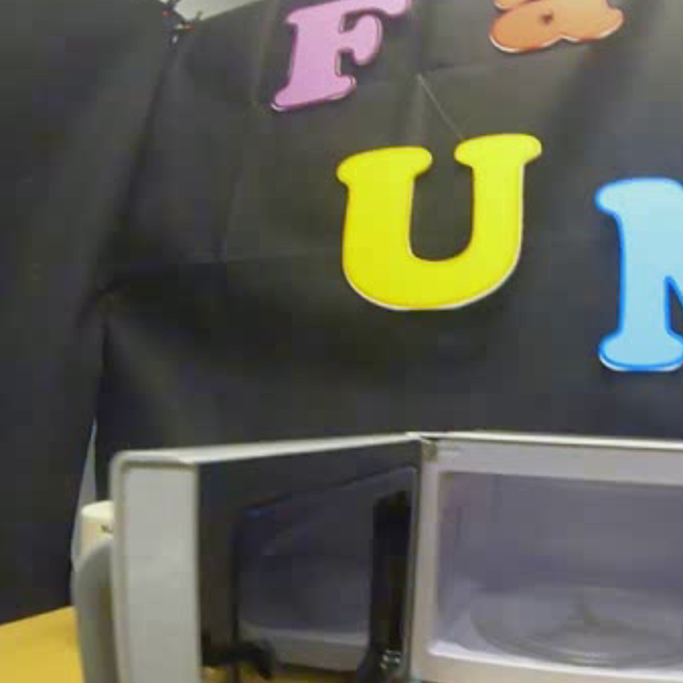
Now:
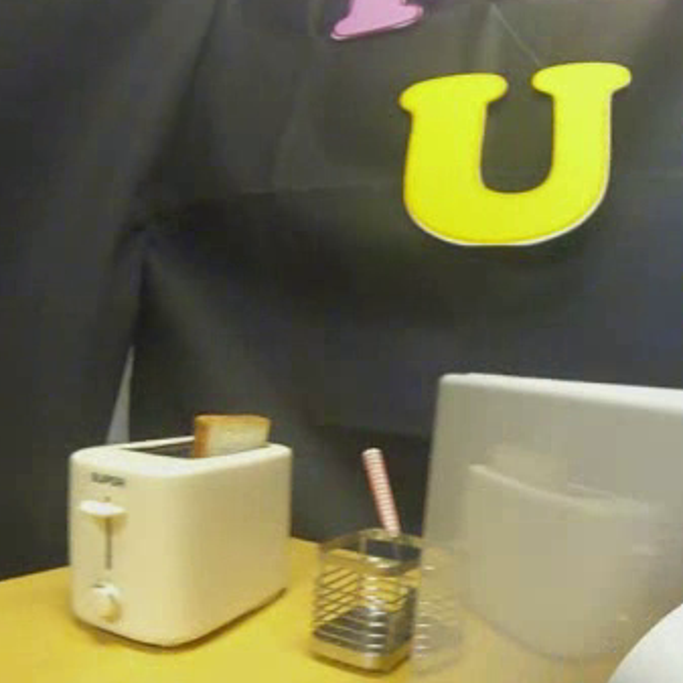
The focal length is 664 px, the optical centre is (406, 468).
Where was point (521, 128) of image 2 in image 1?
[445, 199]
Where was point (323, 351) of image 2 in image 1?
[275, 405]
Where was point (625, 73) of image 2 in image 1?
[536, 144]
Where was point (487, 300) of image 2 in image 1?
[418, 358]
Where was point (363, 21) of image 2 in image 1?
[302, 92]
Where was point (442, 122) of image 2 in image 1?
[375, 195]
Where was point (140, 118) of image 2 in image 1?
[97, 188]
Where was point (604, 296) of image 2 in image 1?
[519, 350]
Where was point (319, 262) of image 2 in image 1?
[267, 325]
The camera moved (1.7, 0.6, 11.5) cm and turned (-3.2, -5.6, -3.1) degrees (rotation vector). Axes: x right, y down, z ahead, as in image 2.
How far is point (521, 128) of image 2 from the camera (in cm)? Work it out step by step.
Same point in image 1: (445, 199)
Lens distortion: too large to triangulate
Estimated depth ≈ 71.6 cm
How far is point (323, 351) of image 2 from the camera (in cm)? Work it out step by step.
Same point in image 1: (275, 405)
Lens distortion: too large to triangulate
Estimated depth ≈ 85.2 cm
